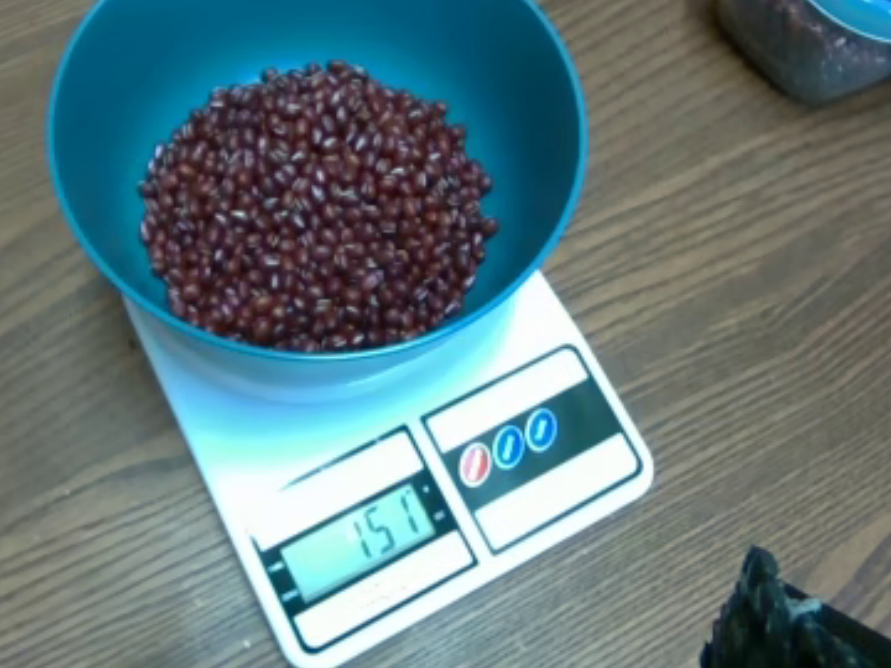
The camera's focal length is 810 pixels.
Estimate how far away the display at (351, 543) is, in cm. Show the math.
True size ≈ 5.1 cm
Opposite edges: (293, 574), (423, 507)
Size in pixels = √((423 − 293)² + (574 − 507)²) = 146 px
Distance from the camera = focal length × true size / size in pixels = 810 × 5.1 / 146 = 28.3 cm
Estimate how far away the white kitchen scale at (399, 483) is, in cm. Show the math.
True size ≈ 15.2 cm
Opposite edges: (212, 495), (576, 327)
Size in pixels = √((576 − 212)² + (495 − 327)²) = 401 px
Distance from the camera = focal length × true size / size in pixels = 810 × 15.2 / 401 = 30.7 cm
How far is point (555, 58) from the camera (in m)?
0.264
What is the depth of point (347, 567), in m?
0.280
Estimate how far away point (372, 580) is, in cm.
28.0
